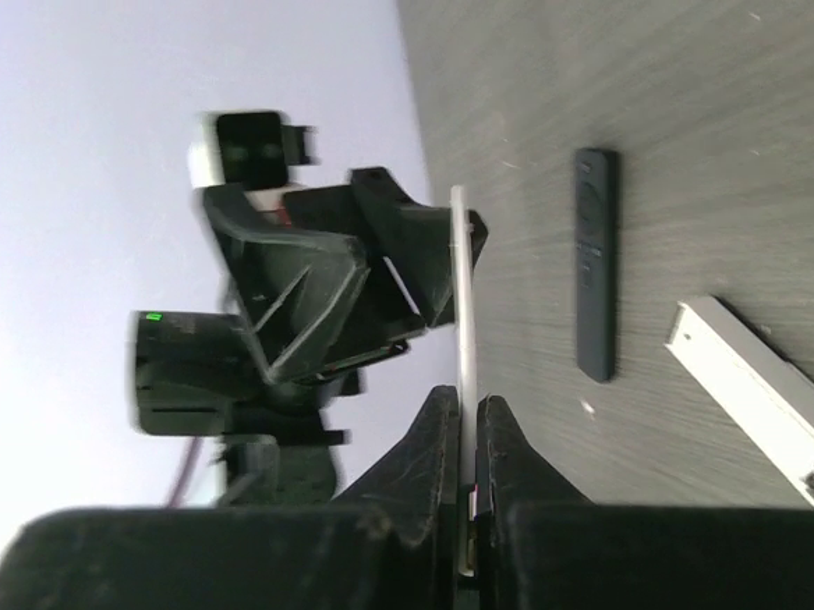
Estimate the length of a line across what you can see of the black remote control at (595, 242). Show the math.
Actual span ≈ 14.9 cm
Opposite edges: (593, 377), (597, 149)
Span in pixels = √((597 - 593)² + (377 - 149)²) = 228 px
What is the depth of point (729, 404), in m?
0.271
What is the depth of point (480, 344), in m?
0.664
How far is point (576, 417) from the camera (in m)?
0.479
